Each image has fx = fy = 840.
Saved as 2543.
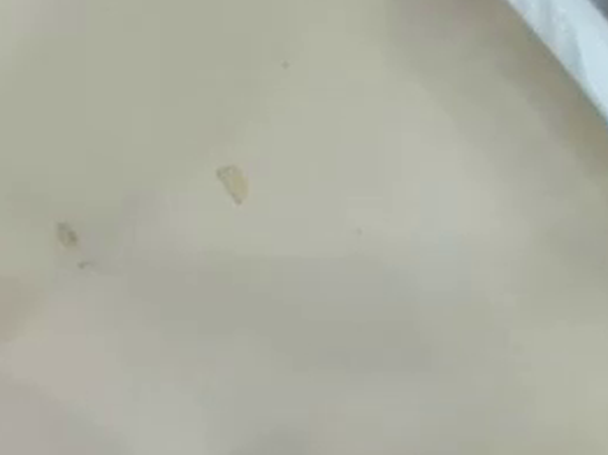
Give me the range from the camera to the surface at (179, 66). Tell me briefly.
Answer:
Somewhere near 0.278 meters.
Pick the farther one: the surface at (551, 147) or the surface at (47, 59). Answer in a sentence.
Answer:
The surface at (47, 59) is deeper.
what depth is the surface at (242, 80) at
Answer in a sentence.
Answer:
It's about 0.271 meters away.
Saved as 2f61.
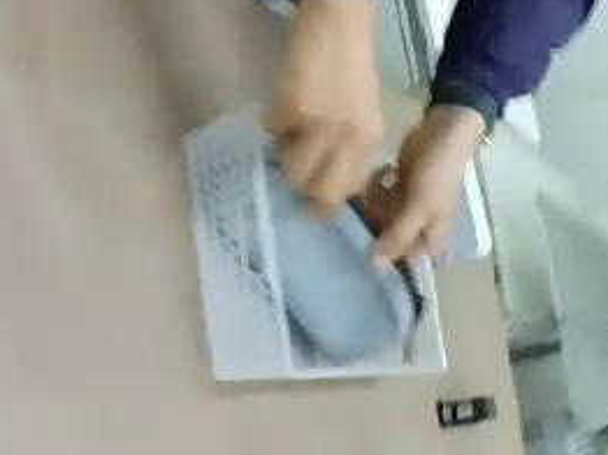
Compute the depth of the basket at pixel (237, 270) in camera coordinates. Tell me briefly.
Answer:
About 0.613 meters.
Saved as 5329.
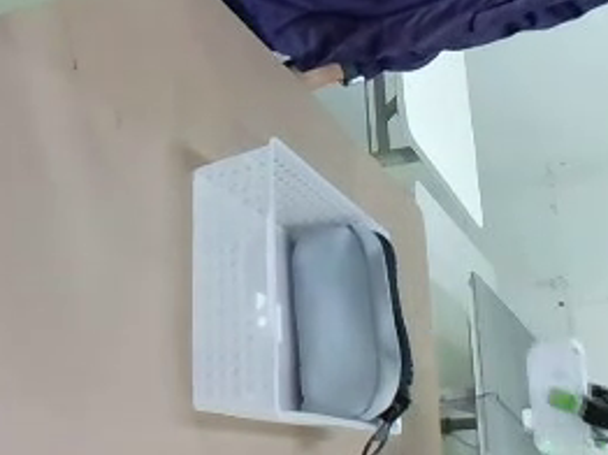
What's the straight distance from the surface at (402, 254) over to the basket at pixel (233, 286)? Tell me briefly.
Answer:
~0.602 meters
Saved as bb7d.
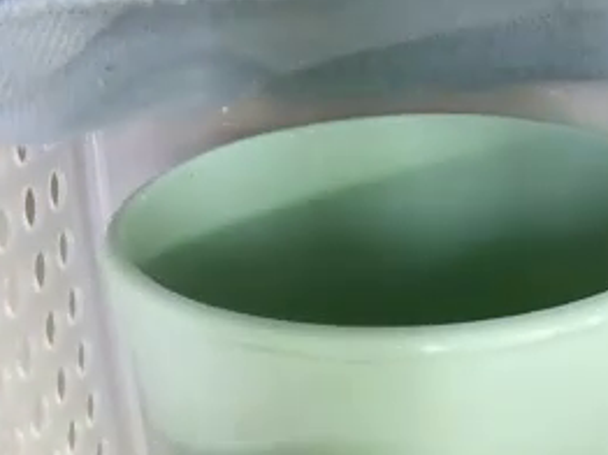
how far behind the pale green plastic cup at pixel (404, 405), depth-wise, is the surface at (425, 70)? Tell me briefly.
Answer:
0.073 meters more distance.
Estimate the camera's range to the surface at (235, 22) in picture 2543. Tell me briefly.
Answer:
0.275 meters or so.
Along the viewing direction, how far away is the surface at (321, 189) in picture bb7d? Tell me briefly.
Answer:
Roughly 0.131 meters from the viewpoint.
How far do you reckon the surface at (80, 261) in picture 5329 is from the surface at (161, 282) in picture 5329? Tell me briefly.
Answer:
About 0.095 meters apart.
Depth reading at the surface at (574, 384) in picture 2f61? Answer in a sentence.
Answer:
The depth is 1.880 meters.
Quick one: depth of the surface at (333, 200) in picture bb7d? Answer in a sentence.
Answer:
It's about 0.131 meters away.
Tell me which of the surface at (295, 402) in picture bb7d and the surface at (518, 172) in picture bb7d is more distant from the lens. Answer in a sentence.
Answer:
That would be the surface at (518, 172) in picture bb7d.
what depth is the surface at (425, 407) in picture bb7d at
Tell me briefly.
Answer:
0.078 meters or so.
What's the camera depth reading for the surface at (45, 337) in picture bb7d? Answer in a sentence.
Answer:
I'd estimate 0.148 meters.
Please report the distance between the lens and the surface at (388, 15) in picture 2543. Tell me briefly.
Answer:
About 0.263 meters.
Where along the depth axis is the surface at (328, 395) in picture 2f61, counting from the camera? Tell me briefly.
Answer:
Looks like 0.746 meters.
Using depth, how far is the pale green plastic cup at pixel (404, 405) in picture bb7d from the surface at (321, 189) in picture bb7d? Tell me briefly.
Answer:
Looks like 0.057 meters.
